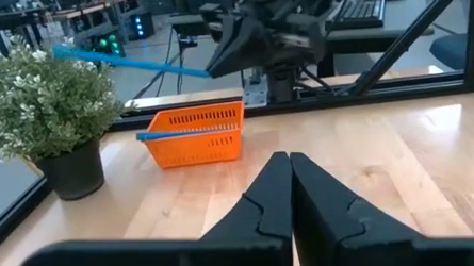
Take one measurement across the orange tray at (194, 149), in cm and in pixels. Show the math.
Real size ≈ 14.5 cm
Edges: (144, 141), (241, 129)
Apparent size = √((241 - 144)² + (141 - 129)²) = 98 px
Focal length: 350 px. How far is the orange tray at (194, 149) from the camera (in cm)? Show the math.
Distance = focal length × real size / apparent size = 350 × 14.5 / 98 = 51.8 cm
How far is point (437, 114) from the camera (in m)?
0.580
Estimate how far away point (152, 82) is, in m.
3.695
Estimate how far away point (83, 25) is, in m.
4.509
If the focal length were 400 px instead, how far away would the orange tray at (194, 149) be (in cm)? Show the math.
Distance = focal length × real size / apparent size = 400 × 14.5 / 98 = 59.2 cm
